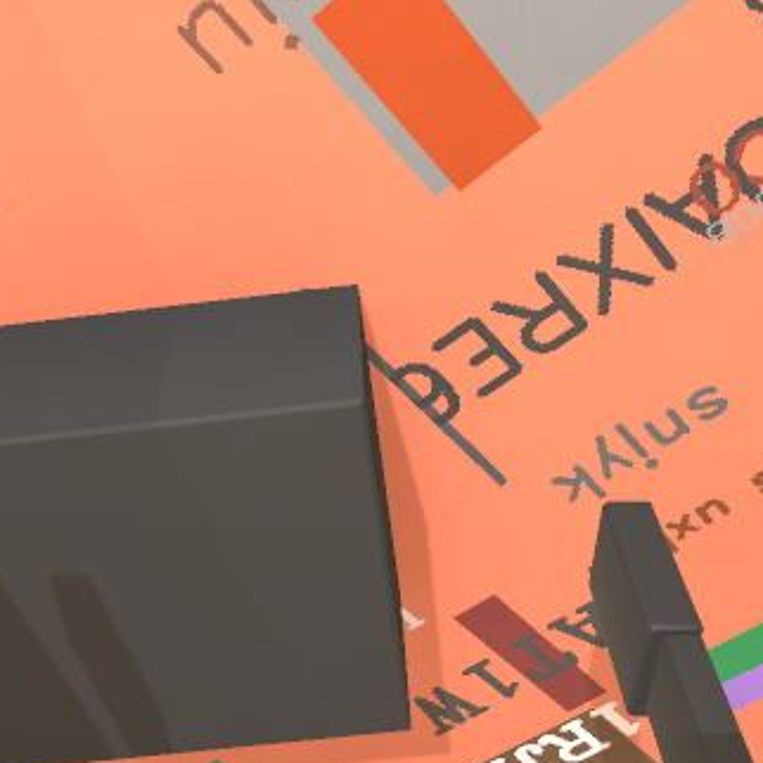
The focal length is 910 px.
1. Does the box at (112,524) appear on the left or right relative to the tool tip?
Confirmed: left.
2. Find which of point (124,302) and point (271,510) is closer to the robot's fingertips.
It's point (271,510) that's closer.
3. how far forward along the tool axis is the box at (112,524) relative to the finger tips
It's 2.1 centimetres.
